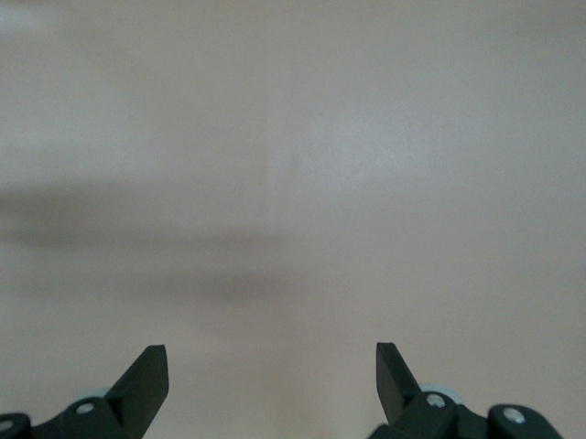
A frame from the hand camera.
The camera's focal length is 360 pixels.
The spot at pixel x=525, y=142 is at a depth of 24.6 inches.
The spot at pixel x=408, y=167 appears at a camera distance of 25.2 inches.
The estimated depth of the spot at pixel x=202, y=74 from the camera is 25.1 inches.
The distance of the spot at pixel x=90, y=261 from the spot at pixel x=408, y=167 is about 24.8 inches.
The distance from the spot at pixel x=525, y=142 to the spot at pixel x=129, y=165 is 28.4 inches.
The picture puts the spot at pixel x=293, y=267 at a depth of 26.3 inches.
The range from the camera to the spot at pixel x=129, y=165 is 26.1 inches.
